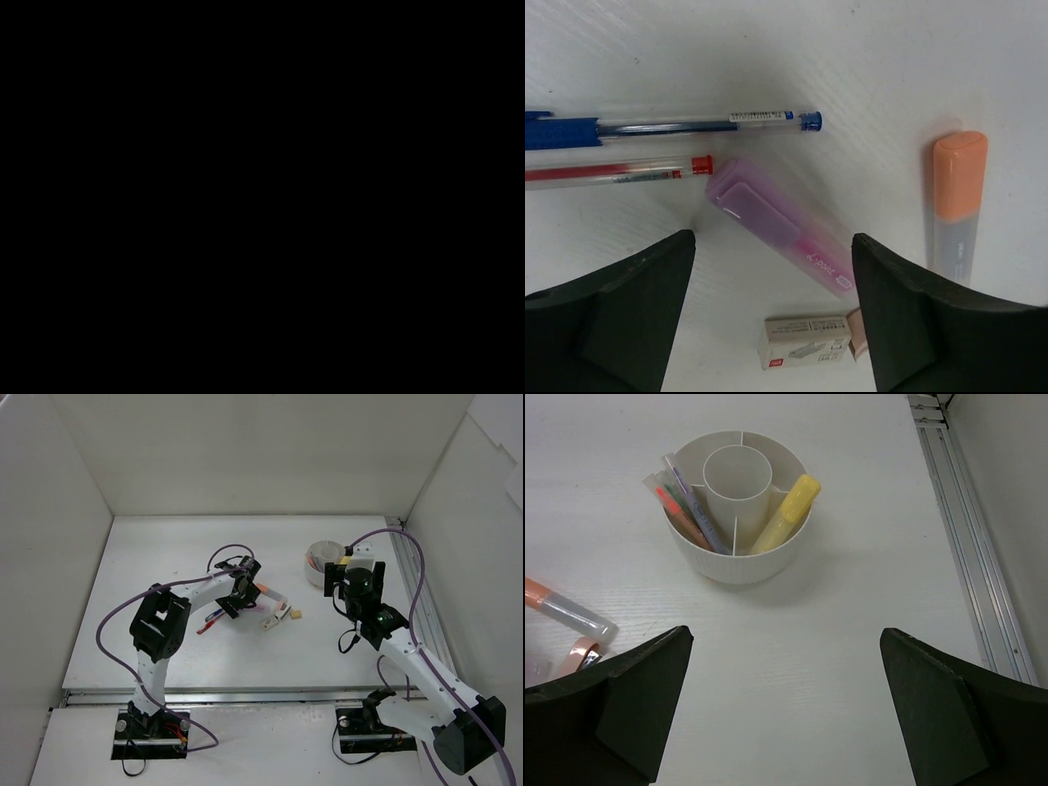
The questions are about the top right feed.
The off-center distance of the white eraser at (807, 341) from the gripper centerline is 20 millimetres right.
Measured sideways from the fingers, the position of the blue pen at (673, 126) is 36 millimetres left.
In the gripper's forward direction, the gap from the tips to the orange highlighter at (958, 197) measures 17 millimetres.
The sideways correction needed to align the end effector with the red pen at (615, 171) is 60 millimetres left.
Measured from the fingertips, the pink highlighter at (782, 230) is 9 millimetres away.
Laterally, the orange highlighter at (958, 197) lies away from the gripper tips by 90 millimetres right.
